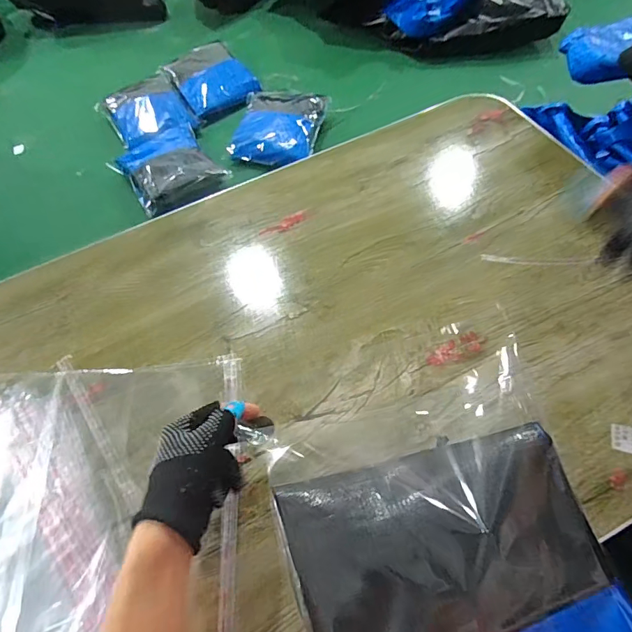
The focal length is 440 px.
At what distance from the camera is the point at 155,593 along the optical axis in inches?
11.31

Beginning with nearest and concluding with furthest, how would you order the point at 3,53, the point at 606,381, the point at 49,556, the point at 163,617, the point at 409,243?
the point at 163,617 < the point at 49,556 < the point at 606,381 < the point at 409,243 < the point at 3,53

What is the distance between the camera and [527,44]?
1499 mm

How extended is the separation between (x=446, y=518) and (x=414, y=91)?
1.471 m

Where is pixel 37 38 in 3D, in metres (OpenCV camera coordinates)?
(-1.227, -1.224, 1.922)

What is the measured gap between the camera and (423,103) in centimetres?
142.2

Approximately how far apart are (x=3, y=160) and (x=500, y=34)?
174.7 centimetres

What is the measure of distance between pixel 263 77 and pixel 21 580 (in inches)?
62.13

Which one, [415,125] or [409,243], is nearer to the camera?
[409,243]

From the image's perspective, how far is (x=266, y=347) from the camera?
1.684 ft

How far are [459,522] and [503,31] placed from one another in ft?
5.730

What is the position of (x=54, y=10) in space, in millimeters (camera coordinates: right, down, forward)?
(-1112, -1296, 1854)

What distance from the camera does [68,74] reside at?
1603 millimetres

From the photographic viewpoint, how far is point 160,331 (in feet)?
1.786

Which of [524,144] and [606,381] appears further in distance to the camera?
[524,144]

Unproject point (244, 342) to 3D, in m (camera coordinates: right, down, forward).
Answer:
(-0.085, 0.031, 0.520)

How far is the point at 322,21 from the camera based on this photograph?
63.40 inches

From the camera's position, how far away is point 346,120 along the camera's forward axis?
1401 millimetres

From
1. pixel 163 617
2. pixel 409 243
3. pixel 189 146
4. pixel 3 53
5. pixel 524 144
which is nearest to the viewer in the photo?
pixel 163 617

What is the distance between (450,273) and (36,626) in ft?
1.799

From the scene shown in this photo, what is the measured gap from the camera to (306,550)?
324 mm

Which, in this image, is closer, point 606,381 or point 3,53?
point 606,381

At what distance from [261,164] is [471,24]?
94.0 cm
